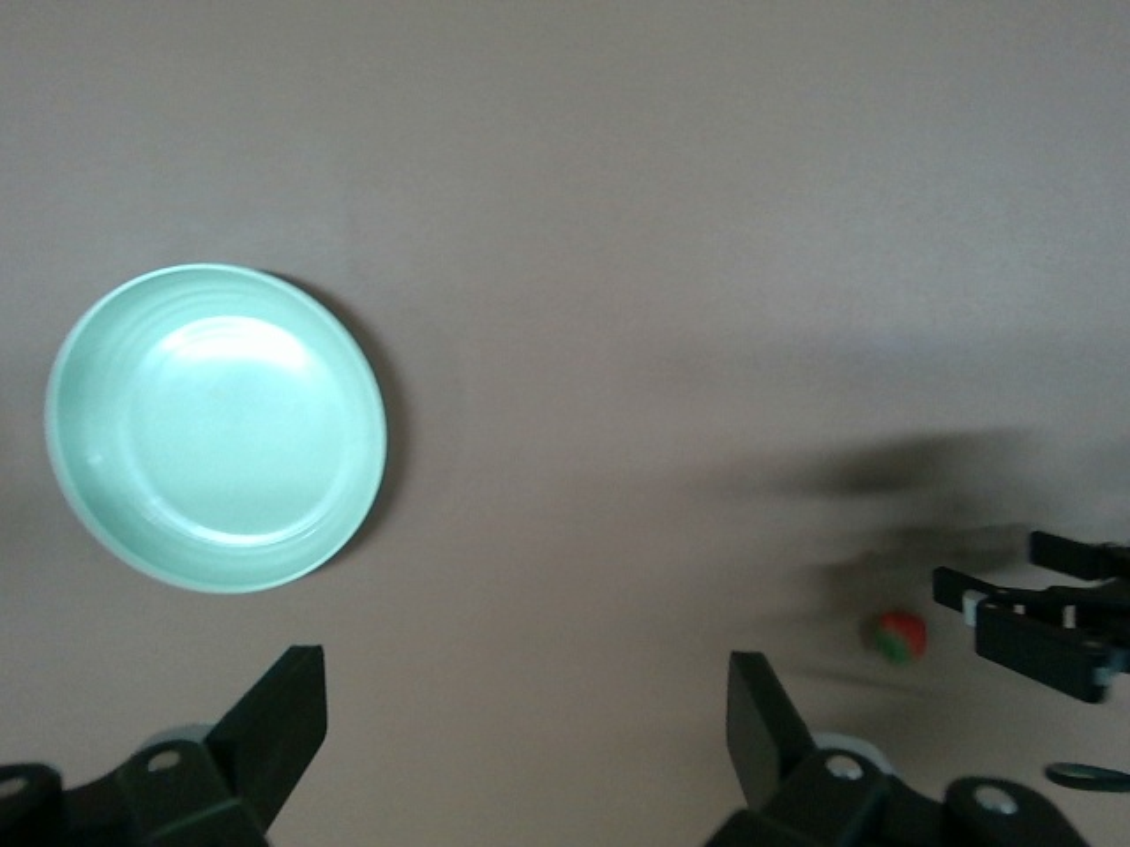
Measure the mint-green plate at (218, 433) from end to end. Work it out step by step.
True size ≈ 19.9 cm
Edge pixels: (46, 428), (385, 428)
Apparent size = 385 − 46 = 339 px
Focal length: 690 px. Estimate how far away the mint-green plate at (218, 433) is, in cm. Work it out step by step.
Depth = focal length × true size ÷ apparent size = 690 × 19.9 ÷ 339 = 40.5 cm
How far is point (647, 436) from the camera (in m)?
0.44
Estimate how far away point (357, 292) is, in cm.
41.7
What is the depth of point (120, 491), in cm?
42.1
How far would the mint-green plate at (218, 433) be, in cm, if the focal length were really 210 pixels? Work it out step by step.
Depth = focal length × true size ÷ apparent size = 210 × 19.9 ÷ 339 = 12.3 cm
